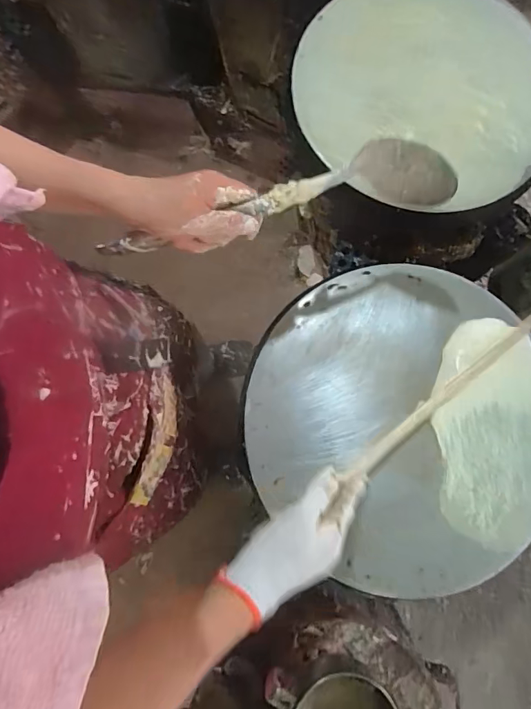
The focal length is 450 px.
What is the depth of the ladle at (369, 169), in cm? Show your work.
Opposite edges: (100, 247), (457, 189)
Actual span: about 34.1 cm
Span in the image = sqrt((457 - 100)^2 + (247 - 189)^2) = 362 px
Depth = focal length * actual span / span in the image = 450 * 34.1 / 362 = 42.4 cm
